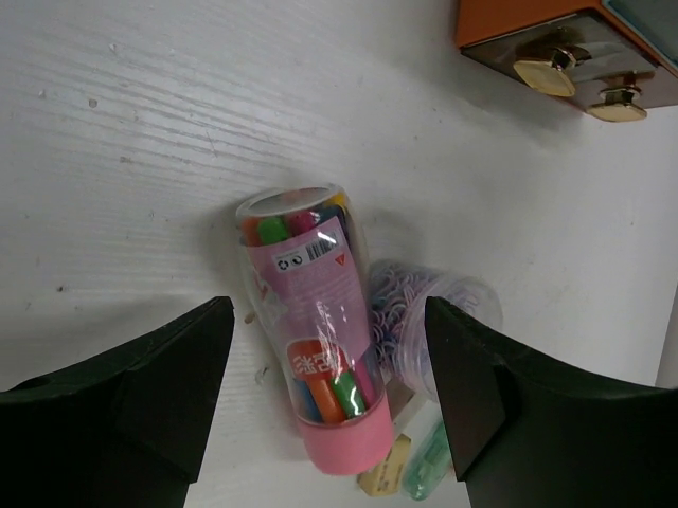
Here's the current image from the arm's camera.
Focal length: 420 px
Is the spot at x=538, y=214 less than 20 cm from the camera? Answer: Nope
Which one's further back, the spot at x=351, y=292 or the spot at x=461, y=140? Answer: The spot at x=461, y=140
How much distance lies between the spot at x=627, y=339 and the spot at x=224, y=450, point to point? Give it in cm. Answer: Around 44.7 cm
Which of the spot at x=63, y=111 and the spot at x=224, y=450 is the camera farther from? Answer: The spot at x=224, y=450
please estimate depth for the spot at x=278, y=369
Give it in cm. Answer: Around 19.4 cm
